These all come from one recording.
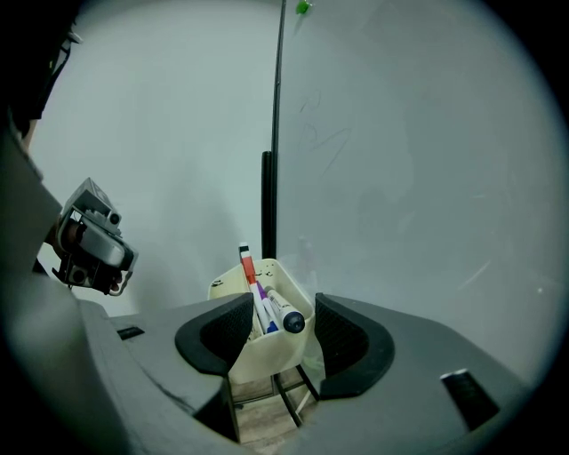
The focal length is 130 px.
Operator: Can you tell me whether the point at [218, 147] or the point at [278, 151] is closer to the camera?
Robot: point at [278, 151]
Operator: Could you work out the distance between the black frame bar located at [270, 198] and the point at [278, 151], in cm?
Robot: 6.8
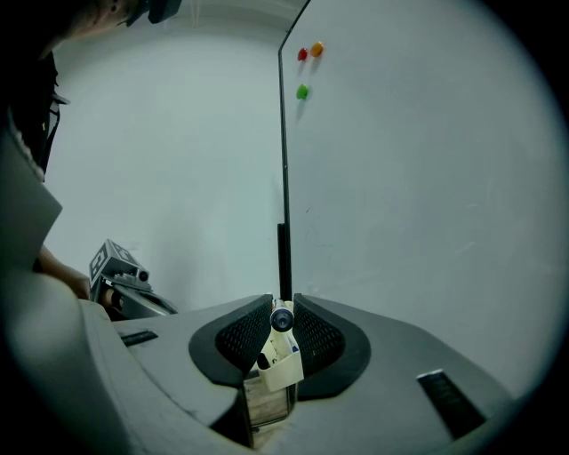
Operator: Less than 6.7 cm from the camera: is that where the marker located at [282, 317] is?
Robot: no
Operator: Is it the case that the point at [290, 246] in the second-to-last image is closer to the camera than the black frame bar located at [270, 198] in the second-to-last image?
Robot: yes
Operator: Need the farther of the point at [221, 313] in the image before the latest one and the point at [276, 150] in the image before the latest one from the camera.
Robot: point at [276, 150] in the image before the latest one
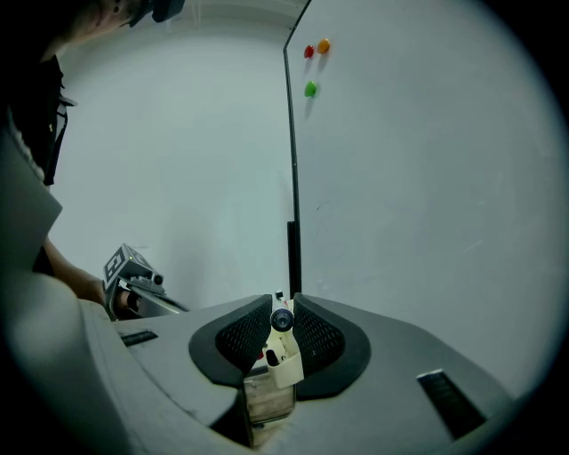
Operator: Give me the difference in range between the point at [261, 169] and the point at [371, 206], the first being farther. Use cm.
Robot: 55.5
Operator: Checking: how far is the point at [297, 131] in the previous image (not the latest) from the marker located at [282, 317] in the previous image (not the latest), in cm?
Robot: 26.3
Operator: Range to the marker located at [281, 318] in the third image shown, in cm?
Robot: 9.4
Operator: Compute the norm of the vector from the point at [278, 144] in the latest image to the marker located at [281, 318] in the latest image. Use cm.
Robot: 80.1
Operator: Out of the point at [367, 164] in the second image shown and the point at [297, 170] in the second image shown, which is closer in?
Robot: point at [367, 164] in the second image shown
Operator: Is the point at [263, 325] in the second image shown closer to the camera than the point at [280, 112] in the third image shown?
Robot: yes
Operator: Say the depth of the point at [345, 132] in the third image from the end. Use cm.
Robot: 6.8
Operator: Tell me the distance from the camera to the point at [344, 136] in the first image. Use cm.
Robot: 6.9
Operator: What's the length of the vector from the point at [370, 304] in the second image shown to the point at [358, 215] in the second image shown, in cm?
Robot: 8.2
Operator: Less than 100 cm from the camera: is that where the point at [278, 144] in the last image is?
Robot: yes
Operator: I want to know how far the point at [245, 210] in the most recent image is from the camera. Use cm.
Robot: 64.5
